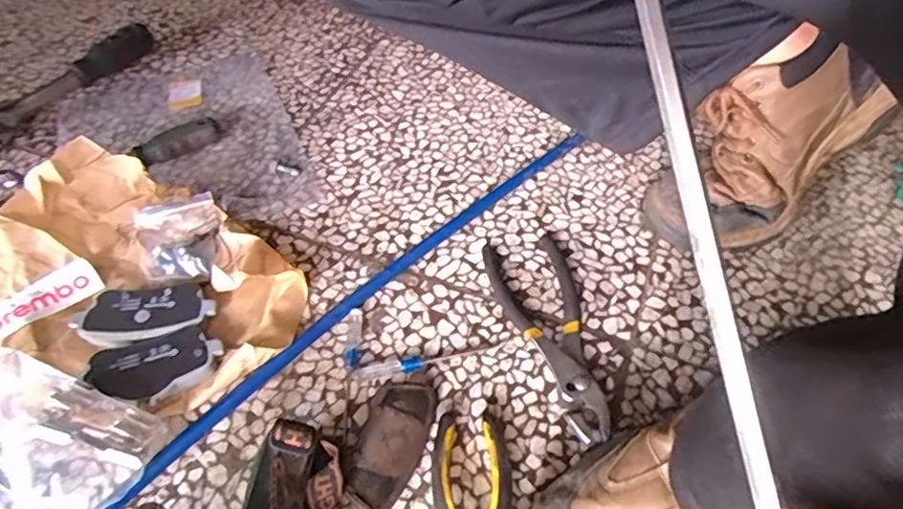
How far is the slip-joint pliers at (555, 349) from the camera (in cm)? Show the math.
Edge pixels: (540, 240), (610, 433)
True size across the view ≈ 16.8 cm
Size in the image = √((610 - 540)² + (433 - 240)²) = 205 px
Focal length ≈ 580 px
Distance = focal length × true size / size in the image = 580 × 16.8 / 205 = 47.5 cm
